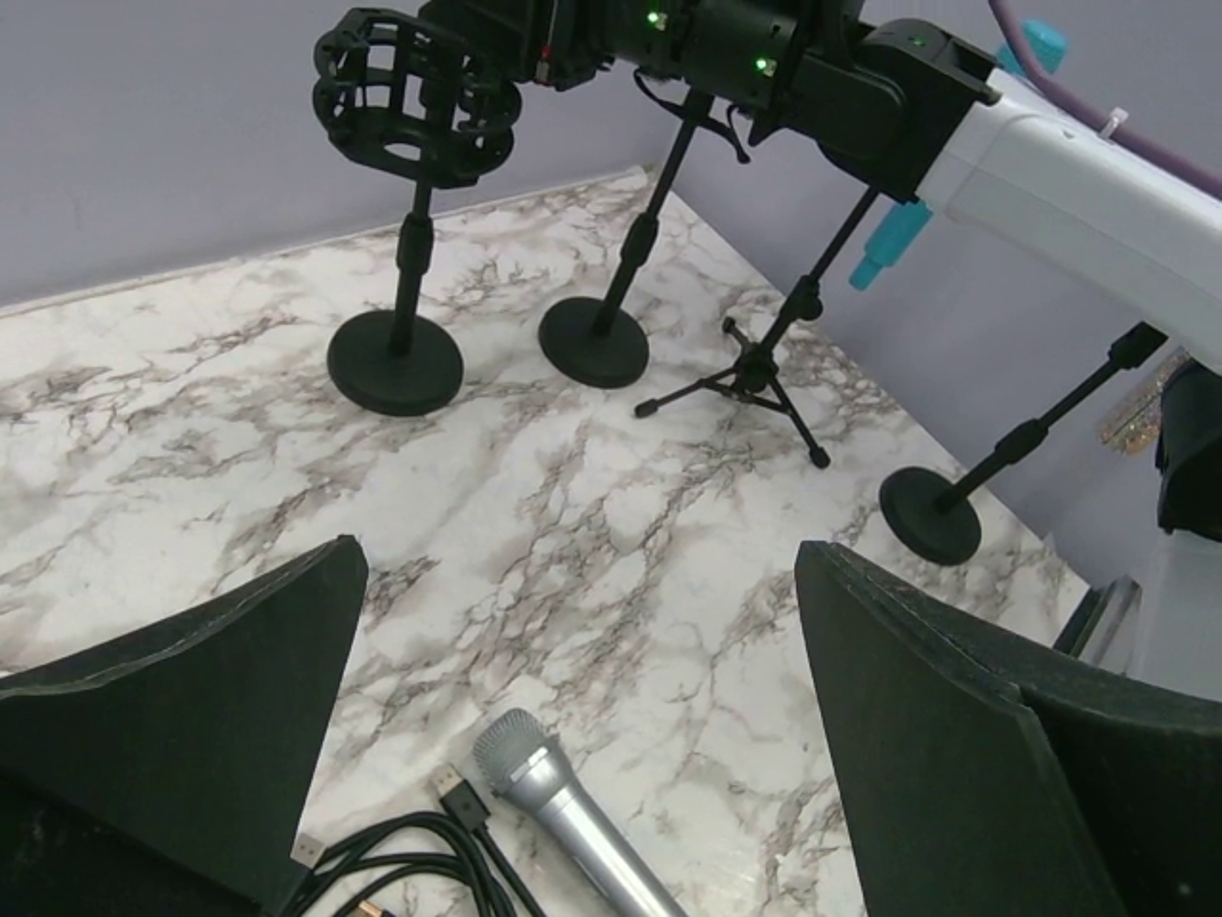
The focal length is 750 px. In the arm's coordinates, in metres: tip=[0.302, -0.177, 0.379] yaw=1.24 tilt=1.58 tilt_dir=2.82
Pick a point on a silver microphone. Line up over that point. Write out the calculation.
Silver microphone: pixel (564, 814)
Going straight down, the gripper lands at: (395, 901)
Gap right in the picture: about 0.084 m
Gap up in the picture: about 0.044 m
Picture right, in the arm's axes = (cos(yaw), sin(yaw)) = (cos(1.24), sin(1.24)) = (0.325, 0.946)
Picture up, in the arm's axes = (-sin(yaw), cos(yaw)) = (-0.946, 0.325)
Move = gap right * picture right + gap up * picture up = 0.084 * (0.325, 0.946) + 0.044 * (-0.946, 0.325) = (-0.014, 0.094) m
Target = tip + move = (0.302, -0.177) + (-0.014, 0.094) = (0.288, -0.083) m
Length of the move = sqrt((-0.014)^2 + 0.094^2) = 0.095 m
Lined up already (within 0.02 m)? 0.095 >= 0.02, so no
